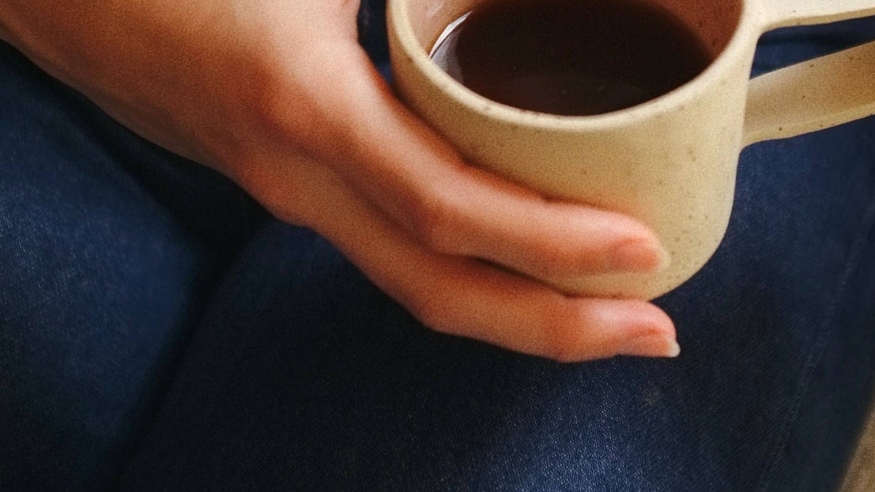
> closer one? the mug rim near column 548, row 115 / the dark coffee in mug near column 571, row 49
the mug rim
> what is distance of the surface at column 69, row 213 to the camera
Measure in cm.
51.7 cm
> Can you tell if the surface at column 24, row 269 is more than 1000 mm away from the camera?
no
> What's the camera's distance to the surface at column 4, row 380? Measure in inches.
19.3 in
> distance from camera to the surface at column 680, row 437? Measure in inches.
18.9 in
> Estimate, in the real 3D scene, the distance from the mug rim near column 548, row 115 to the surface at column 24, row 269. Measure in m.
0.187 m
